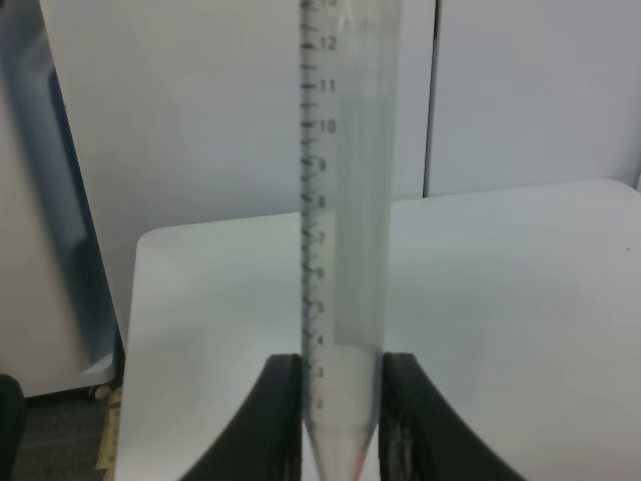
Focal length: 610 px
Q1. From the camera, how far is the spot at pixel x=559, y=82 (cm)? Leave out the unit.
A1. 65.7

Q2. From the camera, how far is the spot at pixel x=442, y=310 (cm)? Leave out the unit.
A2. 52.4

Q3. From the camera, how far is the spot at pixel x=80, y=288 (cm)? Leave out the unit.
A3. 108.7

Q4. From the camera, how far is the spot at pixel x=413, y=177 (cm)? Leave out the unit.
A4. 69.6

